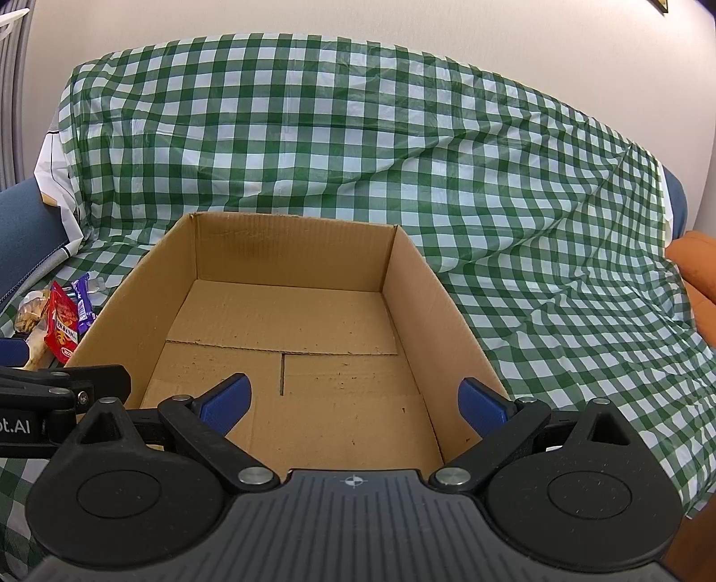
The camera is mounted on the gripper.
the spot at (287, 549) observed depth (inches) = 1.5
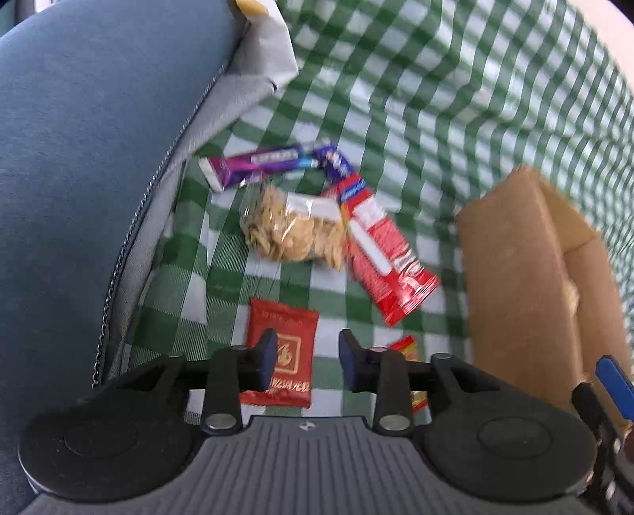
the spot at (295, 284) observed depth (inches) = 9.8
